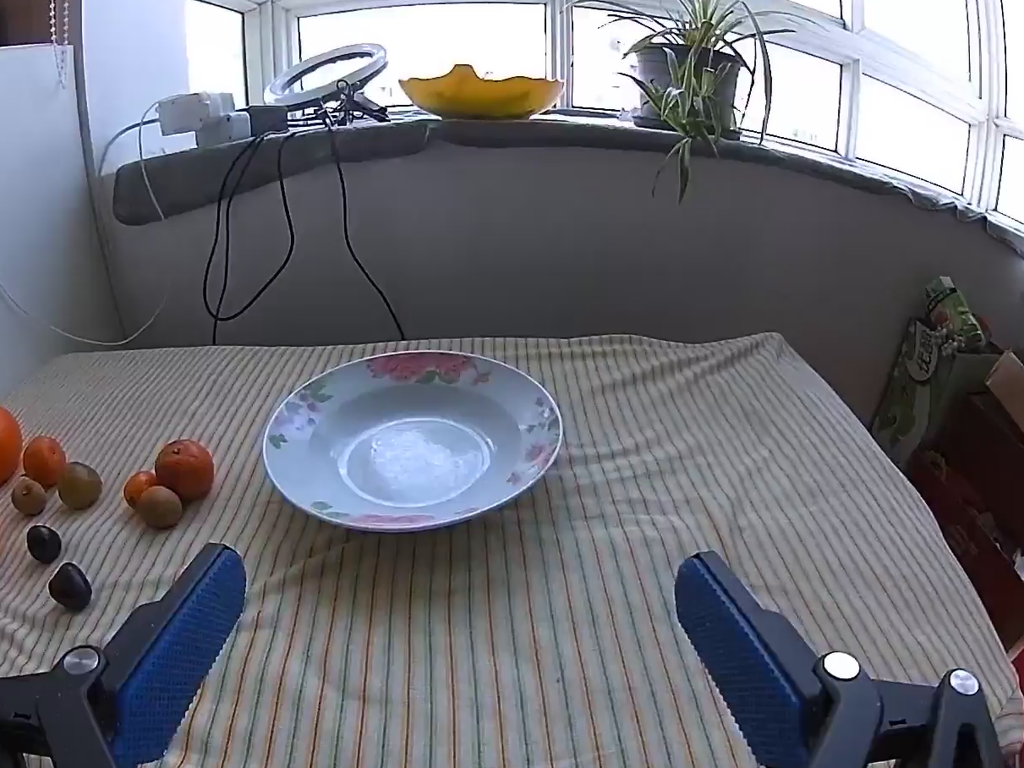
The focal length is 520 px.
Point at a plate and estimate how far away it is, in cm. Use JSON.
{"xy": [402, 440], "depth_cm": 34.2}
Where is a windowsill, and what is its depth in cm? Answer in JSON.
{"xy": [187, 180], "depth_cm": 53.2}
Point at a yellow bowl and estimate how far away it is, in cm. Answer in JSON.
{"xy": [459, 93], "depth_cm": 48.5}
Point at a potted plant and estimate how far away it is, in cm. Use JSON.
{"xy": [689, 58], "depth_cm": 38.4}
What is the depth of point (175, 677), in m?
0.071
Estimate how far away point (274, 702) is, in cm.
18.6
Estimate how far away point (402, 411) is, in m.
0.362
